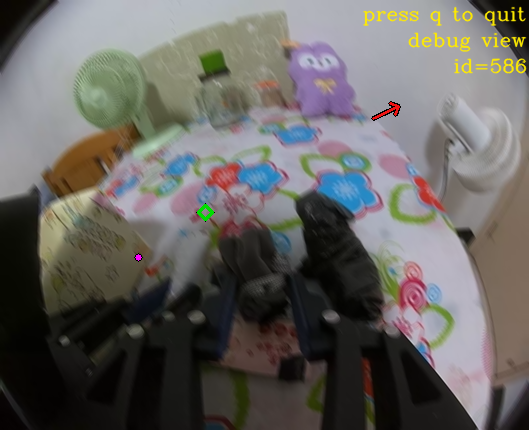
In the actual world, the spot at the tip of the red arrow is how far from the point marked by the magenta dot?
70.4cm
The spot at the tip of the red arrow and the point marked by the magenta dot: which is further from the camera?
the spot at the tip of the red arrow
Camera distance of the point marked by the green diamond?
23.5cm
